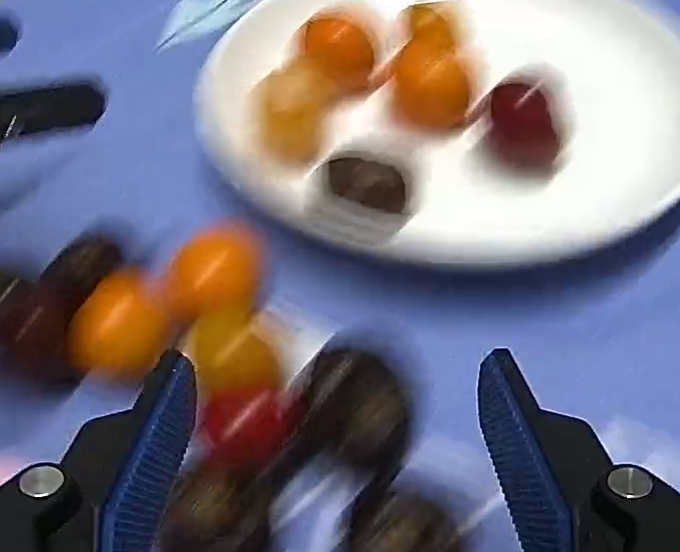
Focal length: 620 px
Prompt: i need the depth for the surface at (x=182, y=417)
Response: That's 11.5 centimeters.

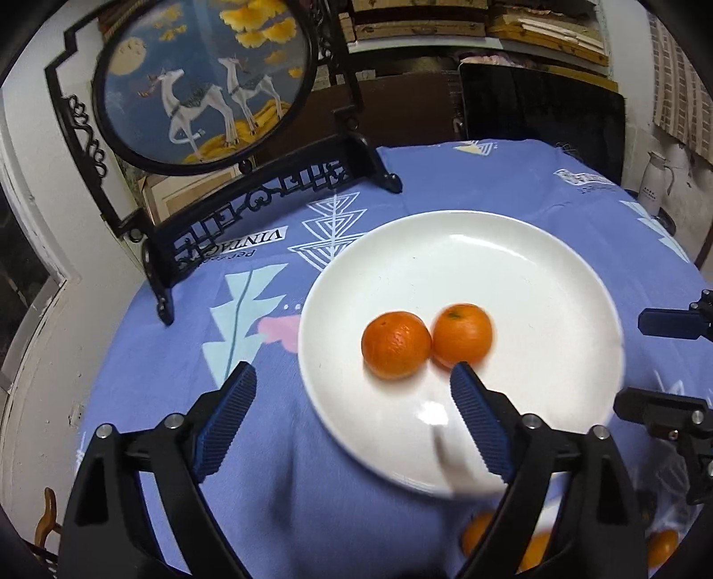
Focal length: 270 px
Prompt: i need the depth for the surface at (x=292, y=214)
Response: That's 40.7 centimeters.

